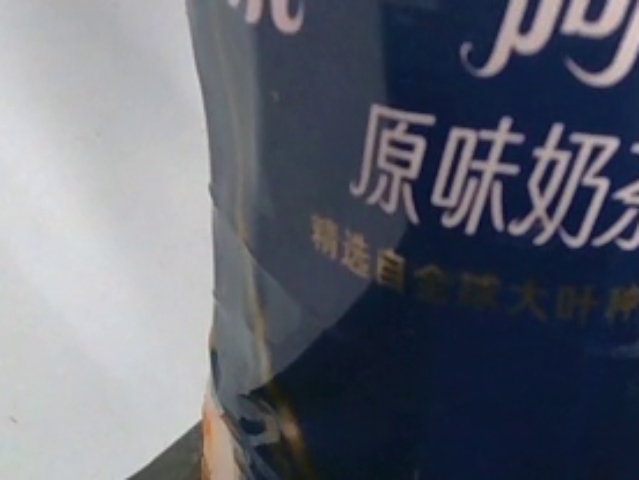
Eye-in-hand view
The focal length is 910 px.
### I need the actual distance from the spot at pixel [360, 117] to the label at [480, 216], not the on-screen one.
10 mm

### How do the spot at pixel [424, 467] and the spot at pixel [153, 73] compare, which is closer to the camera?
the spot at pixel [424, 467]

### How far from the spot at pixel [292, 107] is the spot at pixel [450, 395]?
24 mm

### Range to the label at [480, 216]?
60 mm

